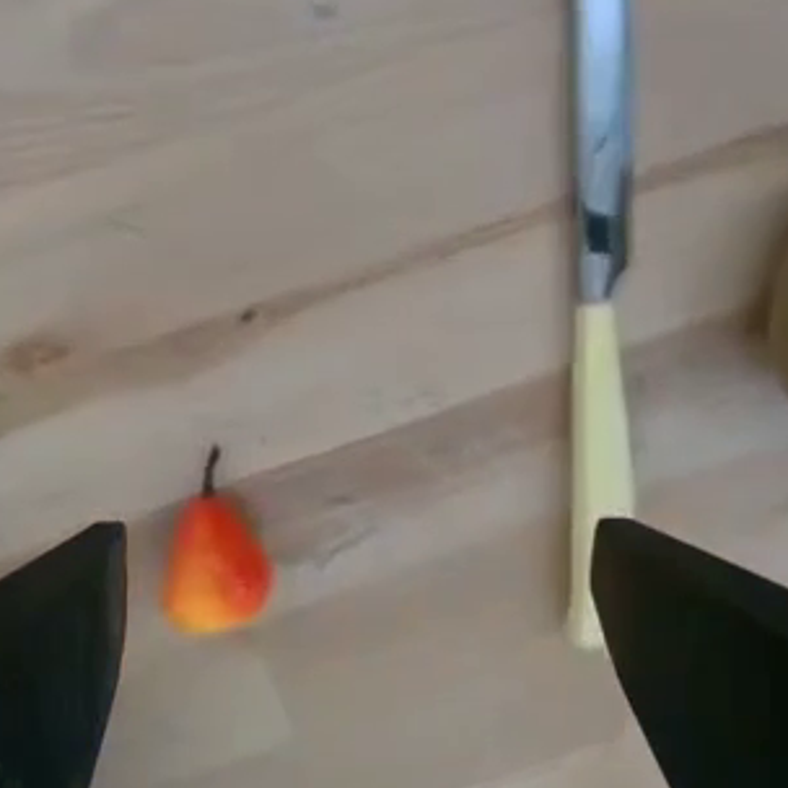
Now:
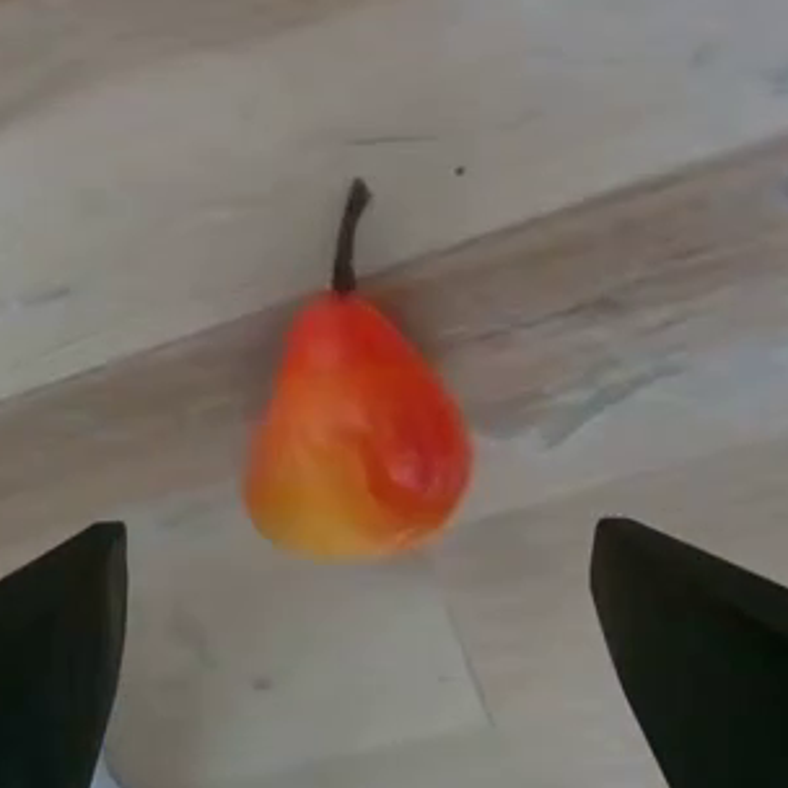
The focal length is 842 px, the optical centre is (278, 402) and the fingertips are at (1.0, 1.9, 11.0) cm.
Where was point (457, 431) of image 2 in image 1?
[266, 564]
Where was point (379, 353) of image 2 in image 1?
[227, 525]
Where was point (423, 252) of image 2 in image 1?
[246, 476]
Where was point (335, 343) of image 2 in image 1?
[205, 521]
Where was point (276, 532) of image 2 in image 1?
[177, 622]
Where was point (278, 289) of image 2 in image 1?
[175, 494]
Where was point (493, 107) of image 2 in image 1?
[277, 412]
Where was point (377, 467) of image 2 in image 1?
[226, 584]
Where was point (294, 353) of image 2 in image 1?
[185, 527]
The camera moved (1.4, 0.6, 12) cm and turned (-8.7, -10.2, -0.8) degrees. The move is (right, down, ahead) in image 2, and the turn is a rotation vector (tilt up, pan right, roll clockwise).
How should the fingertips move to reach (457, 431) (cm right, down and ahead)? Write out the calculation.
In image 1: (266, 564)
Lens distortion: small
Corrected for the turn = (266, 564) rotated by (8.7, 10.2, 0.8) degrees = (415, 436)
Shift in x = 415 - 457 = -42 px
Pixels from centre = 415 - 278 = 137 px
Depth = (focal length * move right - pixels from centre * move ahead) / shift = (842 * 1.4 - 137 * 12) / (-42) = (1178.8 - 1644) / (-42) = -465.2 / (-42) = 11.1 cm
Right of the camera = (x - centre x) * depth / focal length = (457 - 278) * 11.1 / 842 = 2.4 cm
Down from the camera = (y - centre y) * depth / focal length = (431 - 402) * 11.1 / 842 = 0.4 cm
Offset = (right, down, depth) - fingertips = (2.4, 0.4, 11.1) - (1.0, 1.9, 11.0) = (1.4, -1.5, 0.1) cm
Would the fingertips close on that exact spot? maybe
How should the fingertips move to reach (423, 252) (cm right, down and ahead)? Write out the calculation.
In image 1: (246, 476)
Lens distortion: small
Corrected for the turn = (246, 476) rotated by (8.7, 10.2, 0.8) degrees = (397, 348)
Shift in y = 348 - 252 = 96 px
Pixels from centre = 348 - 402 = -54 px
Depth = (focal length * move down - pixels from centre * move ahead) / shift = (842 * 0.6 - (-54) * 12) / 96 = (505.2 - (-648)) / 96 = 1153.2 / 96 = 12.0 cm
Right of the camera = (x - centre x) * depth / focal length = (423 - 278) * 12.0 / 842 = 2.1 cm
Down from the camera = (y - centre y) * depth / focal length = (252 - 402) * 12.0 / 842 = -2.1 cm
Offset = (right, down, depth) - fingertips = (2.1, -2.1, 12.0) - (1.0, 1.9, 11.0) = (1.1, -4.0, 1.0) cm
Would the fingertips close on that exact spot? no
